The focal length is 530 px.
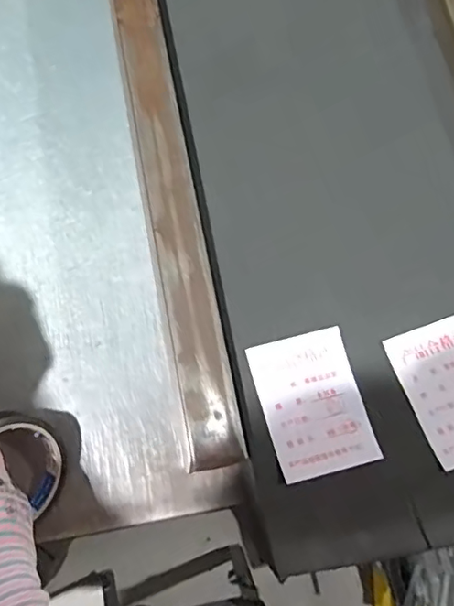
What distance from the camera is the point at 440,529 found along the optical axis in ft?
1.354

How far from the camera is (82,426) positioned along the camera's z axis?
0.451m

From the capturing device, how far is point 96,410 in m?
0.456

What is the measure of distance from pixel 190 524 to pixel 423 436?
89.3 cm

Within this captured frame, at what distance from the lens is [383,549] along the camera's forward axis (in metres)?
0.404

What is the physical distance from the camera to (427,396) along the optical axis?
444 millimetres

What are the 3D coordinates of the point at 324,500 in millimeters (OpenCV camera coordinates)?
(65, 144, 410)

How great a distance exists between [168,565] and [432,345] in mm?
947

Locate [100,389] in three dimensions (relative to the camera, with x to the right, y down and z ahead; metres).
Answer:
(-0.116, 0.076, 0.461)

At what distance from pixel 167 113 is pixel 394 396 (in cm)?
29.4

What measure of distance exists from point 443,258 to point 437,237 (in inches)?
0.76

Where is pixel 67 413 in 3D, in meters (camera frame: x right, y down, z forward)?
(-0.143, 0.096, 0.451)

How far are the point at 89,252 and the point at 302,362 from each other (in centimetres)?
21.6

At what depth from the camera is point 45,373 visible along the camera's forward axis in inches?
17.93

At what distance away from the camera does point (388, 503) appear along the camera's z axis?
41.4 centimetres

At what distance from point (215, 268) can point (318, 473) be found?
0.173 meters

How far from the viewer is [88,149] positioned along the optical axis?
51.9cm

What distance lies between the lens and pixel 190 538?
1192 millimetres
